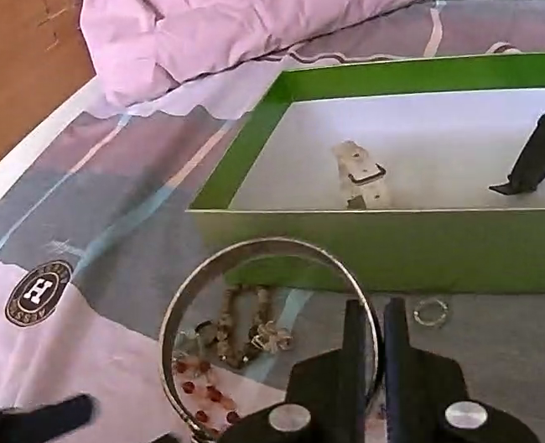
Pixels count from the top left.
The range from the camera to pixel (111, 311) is 41.0 centimeters.
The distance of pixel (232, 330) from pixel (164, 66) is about 44.7 centimeters.
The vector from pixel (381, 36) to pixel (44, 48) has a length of 50.7 centimeters.
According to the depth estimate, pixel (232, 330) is 35.8 centimeters from the camera.
